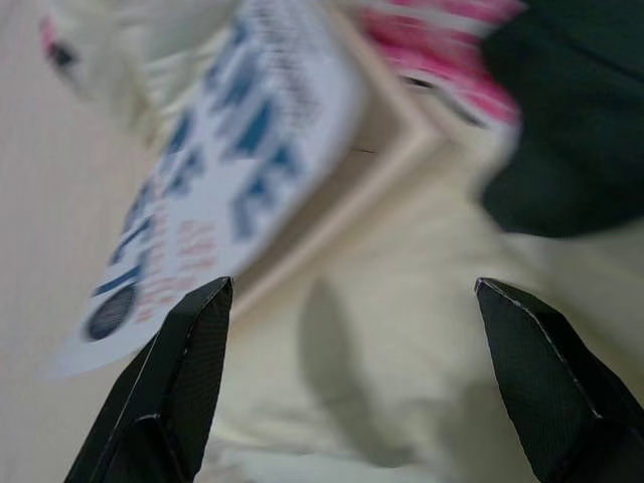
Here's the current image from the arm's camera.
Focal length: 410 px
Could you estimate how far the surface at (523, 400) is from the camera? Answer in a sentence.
It's 8.6 cm away.

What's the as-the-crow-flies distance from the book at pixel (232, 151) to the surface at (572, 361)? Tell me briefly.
Straight line: 13.1 cm.

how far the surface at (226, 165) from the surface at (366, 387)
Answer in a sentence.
They're about 9.8 cm apart.

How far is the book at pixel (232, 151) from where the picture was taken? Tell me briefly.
Close to 16.0 cm.

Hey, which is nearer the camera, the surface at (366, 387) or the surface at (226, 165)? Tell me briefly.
The surface at (366, 387), I think.

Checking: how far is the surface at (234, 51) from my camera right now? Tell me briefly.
Around 18.5 cm.

